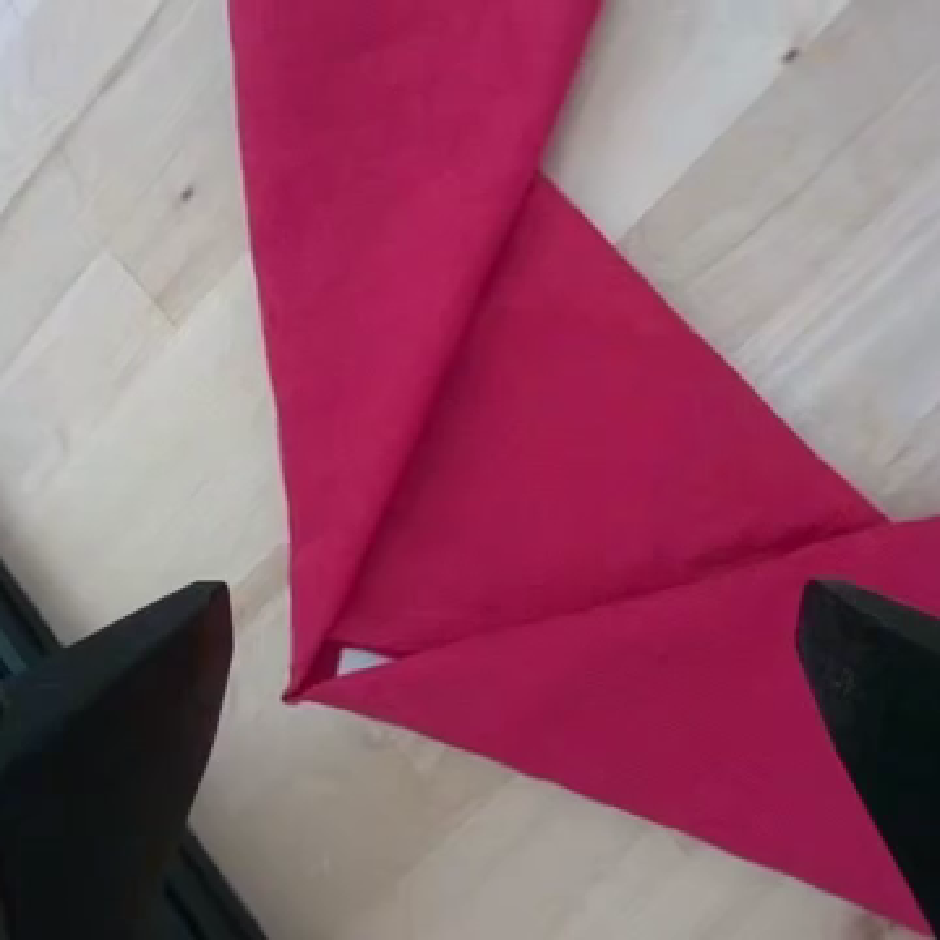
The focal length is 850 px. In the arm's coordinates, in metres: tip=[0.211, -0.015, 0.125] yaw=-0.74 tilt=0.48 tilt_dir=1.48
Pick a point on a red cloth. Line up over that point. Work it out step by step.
Red cloth: pixel (570, 518)
Spot straight below the gripper: (629, 558)
Error right in the picture ~ -0.016 m
Error up in the picture ~ 0.012 m
Picture right, in the arm's axes = (cos(yaw), sin(yaw)) = (cos(-0.74), sin(-0.74)) = (0.738, -0.674)
Picture up, in the arm's axes = (-sin(yaw), cos(yaw)) = (0.674, 0.738)
Move = error right * picture right + error up * picture up = -0.016 * (0.738, -0.674) + 0.012 * (0.674, 0.738) = (-0.004, 0.020) m
Goal = tip + move = (0.211, -0.015) + (-0.004, 0.020) = (0.207, 0.005) m
Distance to move = sqrt((-0.004)**2 + 0.020**2) = 0.02040 m
Lined up before moving (within 0.02 m)? 0.02040 >= 0.02, so no
